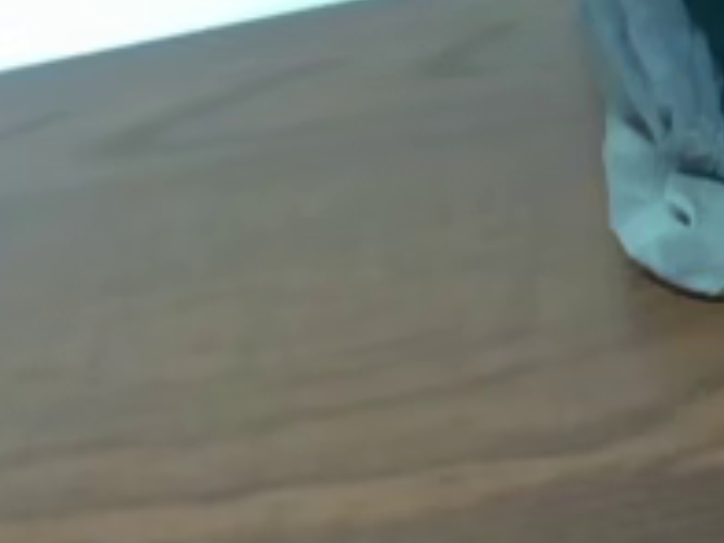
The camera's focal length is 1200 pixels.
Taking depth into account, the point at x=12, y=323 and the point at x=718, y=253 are 23.9 cm apart.
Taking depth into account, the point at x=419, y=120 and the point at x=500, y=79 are 3.9 cm apart.
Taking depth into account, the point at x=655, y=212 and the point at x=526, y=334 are 5.2 cm apart.
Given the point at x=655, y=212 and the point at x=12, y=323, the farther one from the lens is the point at x=12, y=323.
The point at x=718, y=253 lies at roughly 32.3 cm from the camera.
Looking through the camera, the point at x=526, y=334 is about 35.1 cm away.
